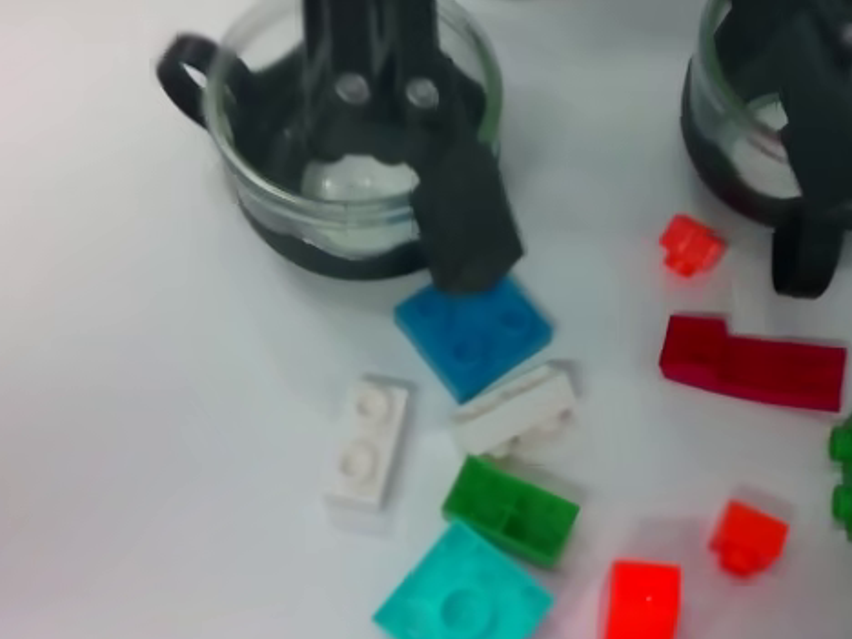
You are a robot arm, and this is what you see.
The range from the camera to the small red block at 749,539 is 27.3 centimeters.
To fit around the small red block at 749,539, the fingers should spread 1.6 centimeters.
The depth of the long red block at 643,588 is 25.1 centimeters.
